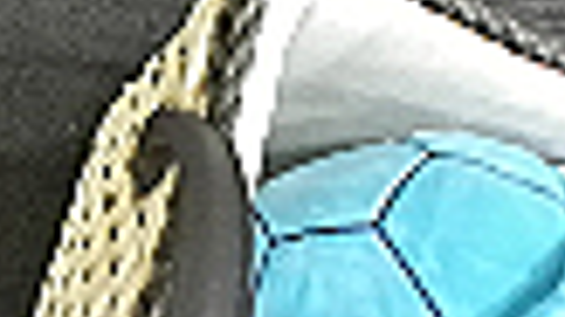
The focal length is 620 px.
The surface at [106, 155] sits 27.3 cm from the camera.
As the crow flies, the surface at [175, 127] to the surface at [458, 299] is 10.2 cm.
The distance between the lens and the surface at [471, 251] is 20.0 cm.
